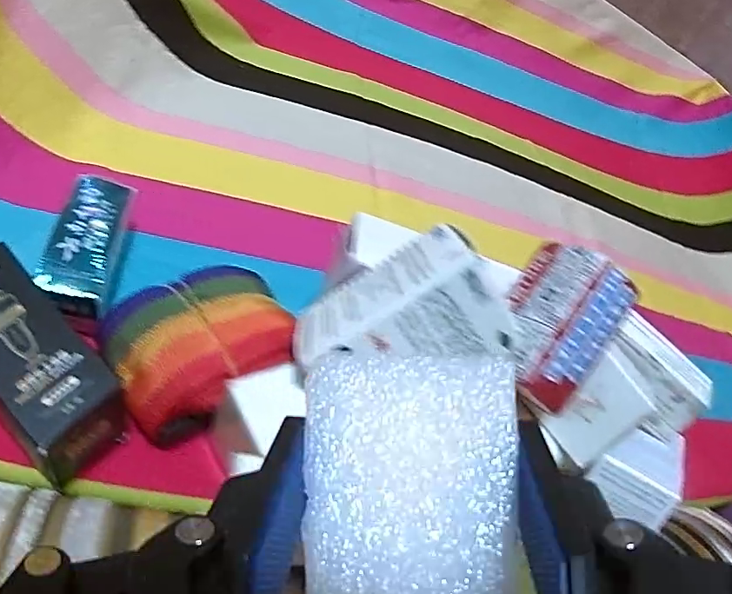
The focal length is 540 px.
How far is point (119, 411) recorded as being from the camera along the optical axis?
0.566ft

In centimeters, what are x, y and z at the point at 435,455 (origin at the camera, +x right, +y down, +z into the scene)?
(1.4, 3.3, 10.7)

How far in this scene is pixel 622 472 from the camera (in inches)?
7.76

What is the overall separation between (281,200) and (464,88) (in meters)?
0.312

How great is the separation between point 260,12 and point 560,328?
1.346ft

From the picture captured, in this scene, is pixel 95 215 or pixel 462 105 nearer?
pixel 95 215

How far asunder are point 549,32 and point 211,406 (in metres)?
0.602

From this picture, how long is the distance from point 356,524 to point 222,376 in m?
0.100

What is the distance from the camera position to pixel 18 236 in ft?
0.730

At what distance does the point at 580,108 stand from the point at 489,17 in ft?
0.508

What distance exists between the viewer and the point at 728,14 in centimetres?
53.6

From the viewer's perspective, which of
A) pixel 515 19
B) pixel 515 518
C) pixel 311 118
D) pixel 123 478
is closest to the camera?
pixel 515 518

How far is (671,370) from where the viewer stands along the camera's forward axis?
212mm

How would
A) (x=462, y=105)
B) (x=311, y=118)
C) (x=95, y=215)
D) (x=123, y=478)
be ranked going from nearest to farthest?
(x=123, y=478) → (x=95, y=215) → (x=311, y=118) → (x=462, y=105)

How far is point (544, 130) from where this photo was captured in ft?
1.777

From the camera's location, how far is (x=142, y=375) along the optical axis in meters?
0.181

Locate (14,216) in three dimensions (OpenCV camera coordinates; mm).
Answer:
(-179, -40, 227)

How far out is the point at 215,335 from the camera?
0.641ft

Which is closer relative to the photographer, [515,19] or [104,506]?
[104,506]

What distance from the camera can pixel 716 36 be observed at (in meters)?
0.568

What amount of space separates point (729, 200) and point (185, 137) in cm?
61.6

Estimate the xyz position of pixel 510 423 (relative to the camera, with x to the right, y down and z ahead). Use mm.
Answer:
(30, 27, 108)

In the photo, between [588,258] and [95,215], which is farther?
[95,215]
